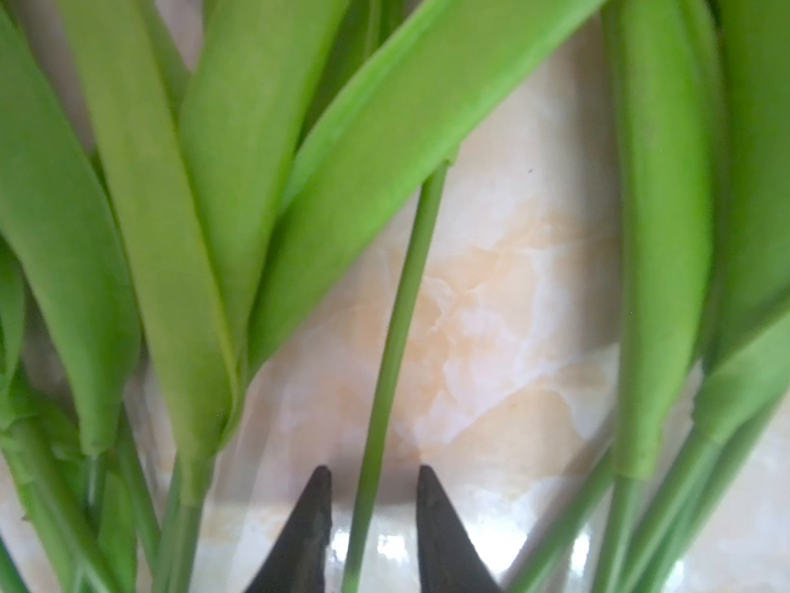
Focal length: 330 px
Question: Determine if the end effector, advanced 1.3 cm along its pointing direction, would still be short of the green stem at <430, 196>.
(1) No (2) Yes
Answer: 2

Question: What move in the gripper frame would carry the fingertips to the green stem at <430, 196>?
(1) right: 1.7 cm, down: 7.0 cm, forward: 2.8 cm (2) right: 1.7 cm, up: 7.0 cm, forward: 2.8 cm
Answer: 2

